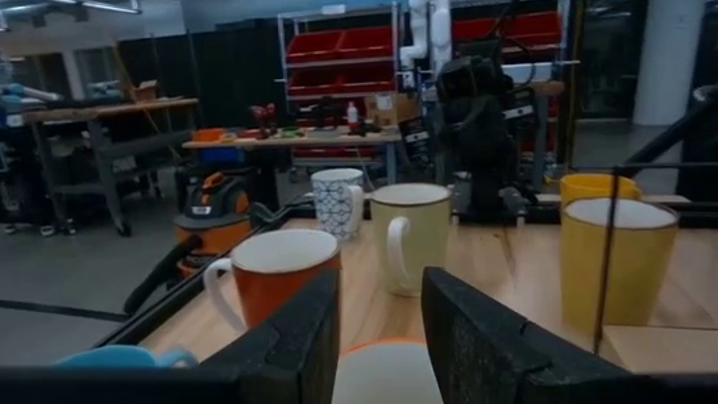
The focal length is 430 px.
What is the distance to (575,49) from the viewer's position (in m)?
3.520

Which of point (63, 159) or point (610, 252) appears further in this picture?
point (63, 159)

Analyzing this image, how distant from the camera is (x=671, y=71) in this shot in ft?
13.354

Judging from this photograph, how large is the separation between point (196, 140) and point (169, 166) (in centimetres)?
83.3

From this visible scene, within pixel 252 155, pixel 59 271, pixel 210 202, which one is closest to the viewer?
pixel 210 202

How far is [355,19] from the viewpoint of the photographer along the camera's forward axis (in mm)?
4242

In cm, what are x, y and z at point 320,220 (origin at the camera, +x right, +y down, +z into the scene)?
(-6.5, 3.1, 71.5)

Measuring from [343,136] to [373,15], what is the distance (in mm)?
1659

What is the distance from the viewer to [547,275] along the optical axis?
536 millimetres

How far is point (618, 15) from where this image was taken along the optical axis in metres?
4.259

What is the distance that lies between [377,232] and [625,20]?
4902 millimetres

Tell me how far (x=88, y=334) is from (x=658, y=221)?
7.961 ft

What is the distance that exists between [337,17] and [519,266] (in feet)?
13.540

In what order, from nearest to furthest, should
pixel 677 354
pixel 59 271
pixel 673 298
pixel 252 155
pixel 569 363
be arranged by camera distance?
pixel 569 363
pixel 677 354
pixel 673 298
pixel 59 271
pixel 252 155

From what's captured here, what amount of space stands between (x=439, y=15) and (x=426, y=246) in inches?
80.91

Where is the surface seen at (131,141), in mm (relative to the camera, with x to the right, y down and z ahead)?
(-2037, -540, 3765)

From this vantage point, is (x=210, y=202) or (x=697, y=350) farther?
(x=210, y=202)

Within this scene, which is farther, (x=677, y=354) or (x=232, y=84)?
(x=232, y=84)

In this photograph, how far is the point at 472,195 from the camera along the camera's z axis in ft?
2.401

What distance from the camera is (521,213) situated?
71.5cm

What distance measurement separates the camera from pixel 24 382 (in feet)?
0.111

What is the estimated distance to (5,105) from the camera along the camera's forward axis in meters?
3.446

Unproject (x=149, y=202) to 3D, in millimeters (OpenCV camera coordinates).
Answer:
(-2166, 1, 4347)
